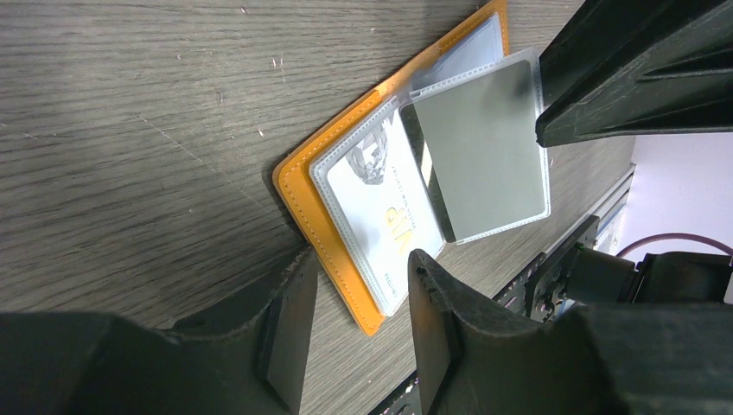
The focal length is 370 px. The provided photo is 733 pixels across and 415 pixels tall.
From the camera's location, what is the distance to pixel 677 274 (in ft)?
1.130

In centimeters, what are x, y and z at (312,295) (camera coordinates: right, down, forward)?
(-1.9, 3.1, 13.5)

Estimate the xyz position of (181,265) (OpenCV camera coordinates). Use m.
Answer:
(-0.057, 0.017, 0.115)

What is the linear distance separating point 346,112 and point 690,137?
25.51 inches

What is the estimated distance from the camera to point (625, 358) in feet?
0.103

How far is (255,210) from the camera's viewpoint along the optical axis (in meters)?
0.129

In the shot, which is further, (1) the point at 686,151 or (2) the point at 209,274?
(1) the point at 686,151

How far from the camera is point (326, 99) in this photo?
137 millimetres

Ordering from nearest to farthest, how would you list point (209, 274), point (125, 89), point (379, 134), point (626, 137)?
point (125, 89) → point (209, 274) → point (379, 134) → point (626, 137)

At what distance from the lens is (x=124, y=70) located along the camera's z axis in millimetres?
91

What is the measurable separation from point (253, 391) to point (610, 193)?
1.981 feet

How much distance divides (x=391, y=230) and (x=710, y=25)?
0.125 m

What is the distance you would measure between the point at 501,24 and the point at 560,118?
93mm

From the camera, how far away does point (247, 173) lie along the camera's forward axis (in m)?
0.123

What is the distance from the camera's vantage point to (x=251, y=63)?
114 mm

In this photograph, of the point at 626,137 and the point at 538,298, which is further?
the point at 626,137

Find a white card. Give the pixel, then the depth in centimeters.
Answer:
(376,203), 15.7 centimeters

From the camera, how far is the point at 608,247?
63.3cm
